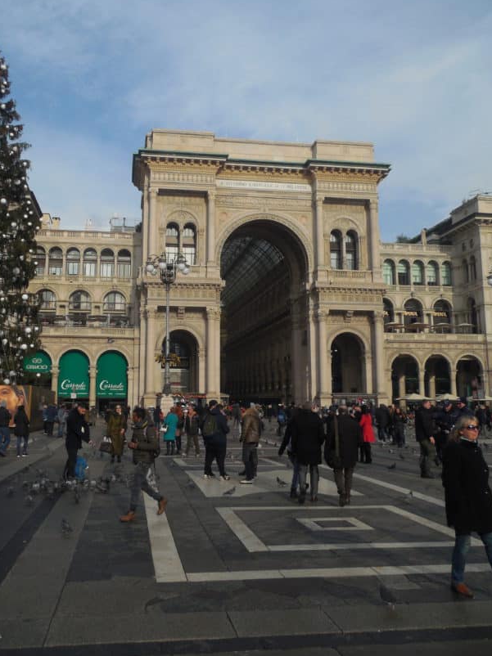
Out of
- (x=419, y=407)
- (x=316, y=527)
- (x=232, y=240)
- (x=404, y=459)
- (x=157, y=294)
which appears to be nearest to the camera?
(x=316, y=527)

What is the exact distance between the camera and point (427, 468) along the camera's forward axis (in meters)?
14.3

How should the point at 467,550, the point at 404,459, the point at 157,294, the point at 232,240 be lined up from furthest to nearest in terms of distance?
the point at 232,240, the point at 157,294, the point at 404,459, the point at 467,550

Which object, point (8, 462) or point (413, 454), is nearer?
point (8, 462)

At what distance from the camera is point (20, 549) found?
723 centimetres

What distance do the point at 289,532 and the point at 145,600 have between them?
3186 mm

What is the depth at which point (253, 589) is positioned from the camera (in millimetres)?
5873

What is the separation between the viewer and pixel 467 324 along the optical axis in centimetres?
6132

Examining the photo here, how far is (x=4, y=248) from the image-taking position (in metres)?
26.7

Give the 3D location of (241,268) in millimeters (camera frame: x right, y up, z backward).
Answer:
(-484, 6973, -73521)

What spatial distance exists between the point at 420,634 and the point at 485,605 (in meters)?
0.96

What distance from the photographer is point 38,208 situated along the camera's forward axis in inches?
1961

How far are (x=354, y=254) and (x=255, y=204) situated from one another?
9.73 metres

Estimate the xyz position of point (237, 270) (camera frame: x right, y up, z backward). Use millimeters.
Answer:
(-983, 6925, -75067)

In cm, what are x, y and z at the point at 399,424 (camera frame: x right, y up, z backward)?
(568, -359, -2381)

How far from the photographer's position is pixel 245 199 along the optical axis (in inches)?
2033

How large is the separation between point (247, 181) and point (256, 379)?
1017 inches

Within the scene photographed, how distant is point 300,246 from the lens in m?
52.6

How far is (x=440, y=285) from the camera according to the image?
68.8 meters

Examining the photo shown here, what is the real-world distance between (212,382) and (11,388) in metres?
23.9

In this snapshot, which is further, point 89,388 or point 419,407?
point 89,388

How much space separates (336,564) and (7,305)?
22.6m

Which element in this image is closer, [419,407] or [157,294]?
[419,407]
